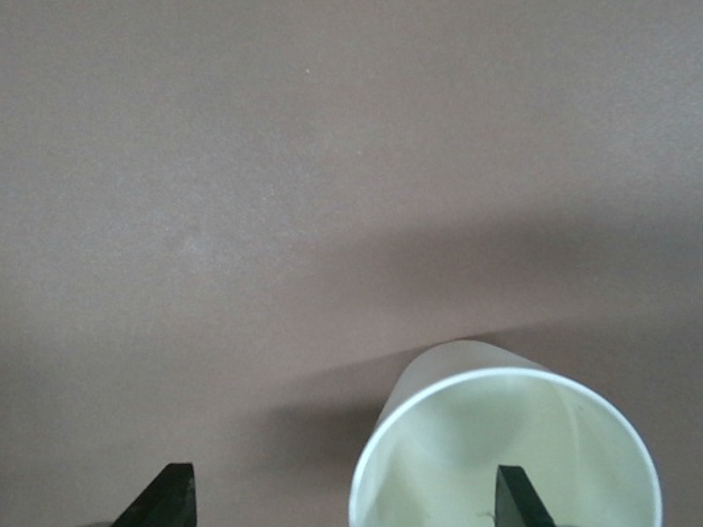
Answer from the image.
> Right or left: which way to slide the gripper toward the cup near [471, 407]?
right
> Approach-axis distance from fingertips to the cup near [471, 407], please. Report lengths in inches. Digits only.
1.7
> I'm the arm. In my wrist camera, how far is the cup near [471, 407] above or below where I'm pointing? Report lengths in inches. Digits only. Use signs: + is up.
+0.6
